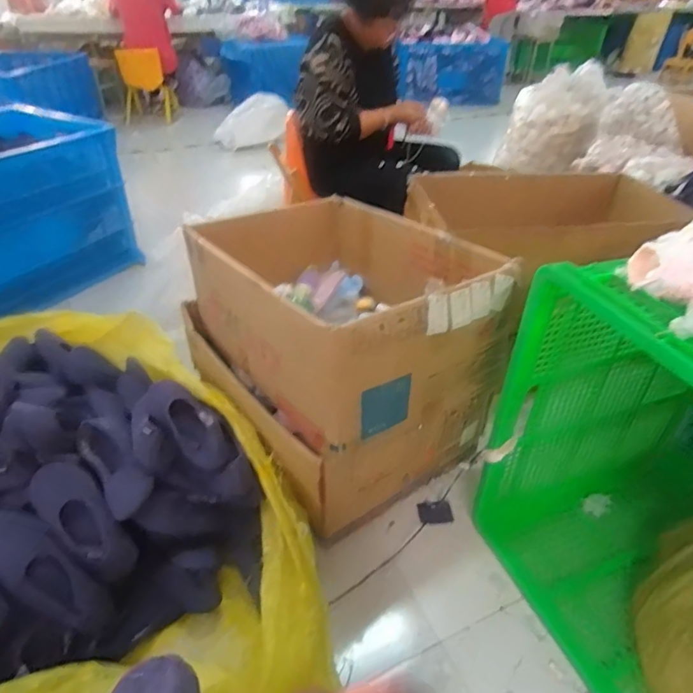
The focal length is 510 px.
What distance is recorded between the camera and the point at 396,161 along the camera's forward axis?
193.9 centimetres

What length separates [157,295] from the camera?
185.4cm

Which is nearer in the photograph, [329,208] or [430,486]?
[430,486]

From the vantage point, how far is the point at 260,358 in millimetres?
1064

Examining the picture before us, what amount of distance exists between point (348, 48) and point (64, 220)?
1.22 metres

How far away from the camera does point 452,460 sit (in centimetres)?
128.8

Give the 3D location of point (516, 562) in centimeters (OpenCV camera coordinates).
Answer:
(37.0, 47.0, 110.1)

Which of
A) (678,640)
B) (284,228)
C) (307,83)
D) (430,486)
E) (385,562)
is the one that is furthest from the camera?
(307,83)

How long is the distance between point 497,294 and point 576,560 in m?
0.61

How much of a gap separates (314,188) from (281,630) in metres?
1.54

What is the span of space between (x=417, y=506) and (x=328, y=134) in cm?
125.8

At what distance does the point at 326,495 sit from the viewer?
102.4 centimetres

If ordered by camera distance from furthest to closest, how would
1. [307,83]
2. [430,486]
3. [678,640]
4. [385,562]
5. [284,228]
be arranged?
1. [307,83]
2. [284,228]
3. [430,486]
4. [385,562]
5. [678,640]

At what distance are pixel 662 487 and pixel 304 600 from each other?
0.91 metres

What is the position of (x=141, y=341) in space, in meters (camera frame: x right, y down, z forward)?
(-0.566, -0.013, 1.397)

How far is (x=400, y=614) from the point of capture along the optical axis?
3.395 feet

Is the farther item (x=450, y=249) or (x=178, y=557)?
(x=450, y=249)

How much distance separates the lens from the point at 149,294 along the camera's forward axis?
1859 millimetres

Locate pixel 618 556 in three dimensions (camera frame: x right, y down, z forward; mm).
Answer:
(593, 457, 1103)

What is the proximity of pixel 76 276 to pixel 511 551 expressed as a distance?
1922mm

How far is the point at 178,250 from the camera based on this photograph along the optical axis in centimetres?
182.4

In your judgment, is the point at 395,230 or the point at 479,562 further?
the point at 395,230

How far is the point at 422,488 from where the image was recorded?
127.0 cm
